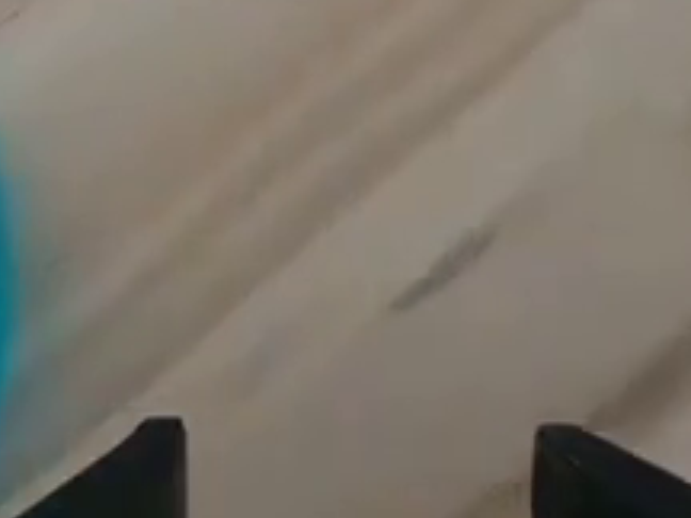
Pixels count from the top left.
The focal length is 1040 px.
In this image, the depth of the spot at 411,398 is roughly 0.184 m.
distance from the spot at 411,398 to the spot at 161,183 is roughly 0.064 m
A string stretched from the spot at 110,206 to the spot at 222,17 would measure 0.045 m.
